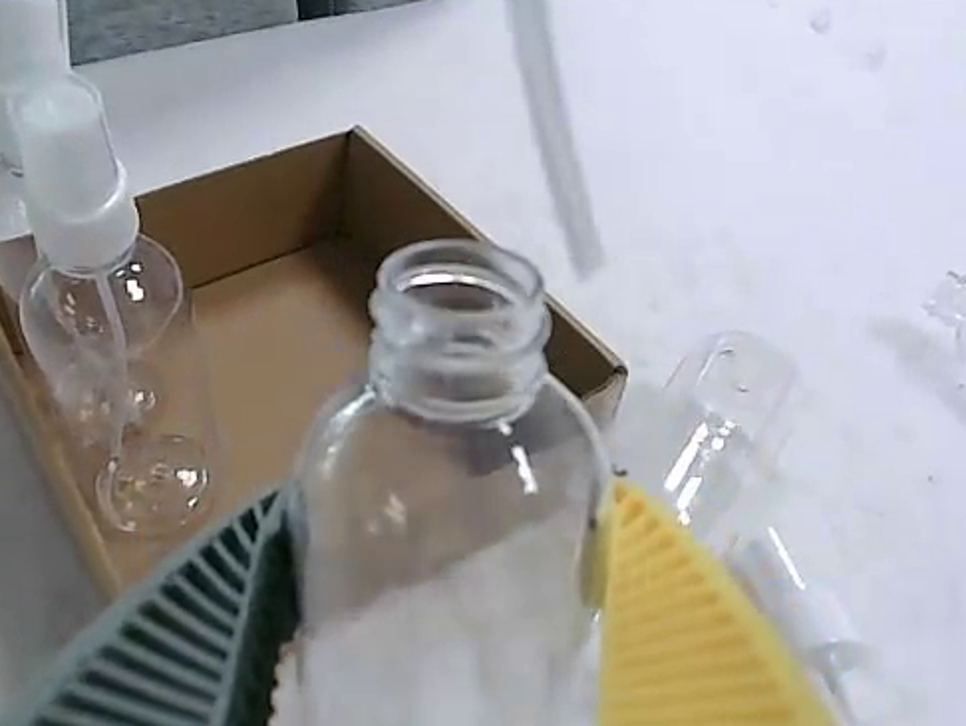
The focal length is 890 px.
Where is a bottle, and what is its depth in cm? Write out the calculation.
Pixel: (440, 510)
Endpoints: (291, 519), (589, 519)
Apparent size = 589 − 291 = 298 px
Physical size ≈ 3.8 cm
Depth = focal length × physical size ÷ apparent size = 890 × 3.8 ÷ 298 = 11.3 cm
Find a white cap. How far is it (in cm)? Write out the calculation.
Pixel: (82, 211)
Endpoints: (27, 189), (116, 160)
Apparent size = √((116 − 27)² + (189 − 160)²) = 94 px
Physical size ≈ 2.3 cm
Depth = focal length × physical size ÷ apparent size = 890 × 2.3 ÷ 94 = 21.8 cm
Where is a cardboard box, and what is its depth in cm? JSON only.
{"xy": [281, 235], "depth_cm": 38.8}
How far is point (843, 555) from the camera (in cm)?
31.4
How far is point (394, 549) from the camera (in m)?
0.110
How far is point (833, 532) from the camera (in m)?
0.320
